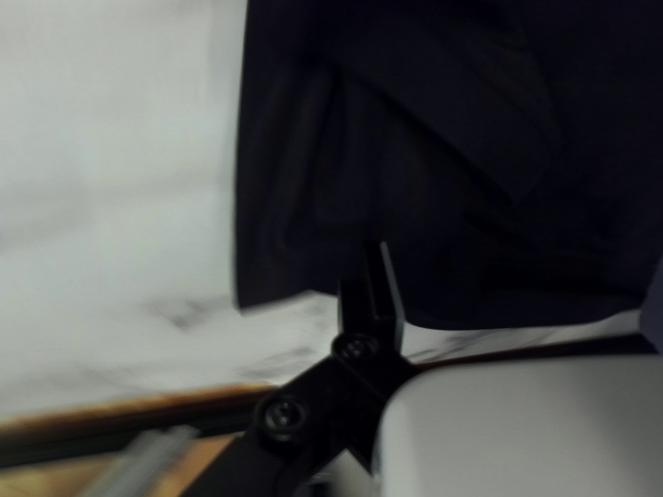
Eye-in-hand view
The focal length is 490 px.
**Question:** Pixel 644,443 to pixel 465,384, how far, in m?
**Answer:** 0.024 metres

**Question:** Pixel 336,110 to pixel 233,104, how far?
[1] 0.025 metres
[2] 0.009 metres
[3] 0.042 metres
[4] 0.015 metres
**Answer:** 3

**Question:** Pixel 330,299 to pixel 58,194, how far?
[1] 0.242 metres
[2] 0.149 metres
**Answer:** 2

**Question:** Depth check: which is nearer the camera, pixel 330,299 or pixel 233,104?
[1] pixel 233,104
[2] pixel 330,299
**Answer:** 1

